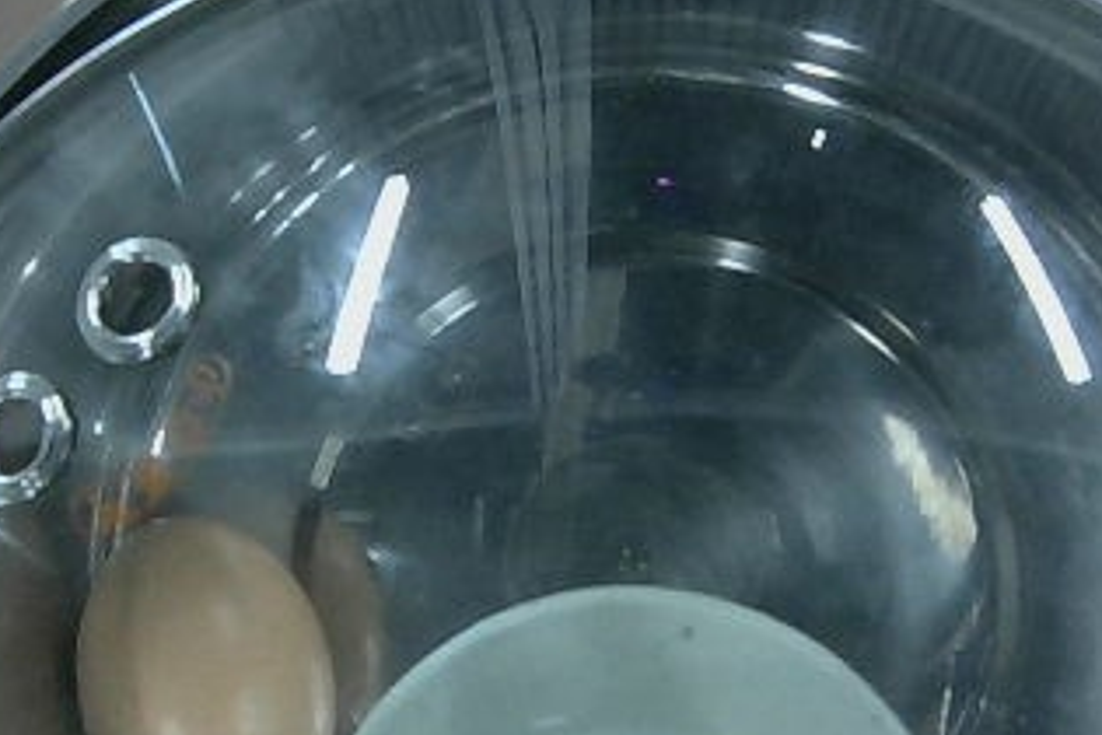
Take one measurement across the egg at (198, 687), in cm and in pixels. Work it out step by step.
Actual size: about 3.9 cm
Endpoints: (78, 687), (334, 687)
Size in the image = 334 - 78 = 256 px
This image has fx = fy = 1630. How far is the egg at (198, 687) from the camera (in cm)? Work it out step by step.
Depth = focal length * actual size / size in the image = 1630 * 3.9 / 256 = 24.8 cm
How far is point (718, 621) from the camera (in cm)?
16.1
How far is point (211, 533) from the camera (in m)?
0.251
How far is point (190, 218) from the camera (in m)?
0.223
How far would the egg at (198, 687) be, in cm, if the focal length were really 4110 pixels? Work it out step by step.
Depth = focal length * actual size / size in the image = 4110 * 3.9 / 256 = 62.6 cm
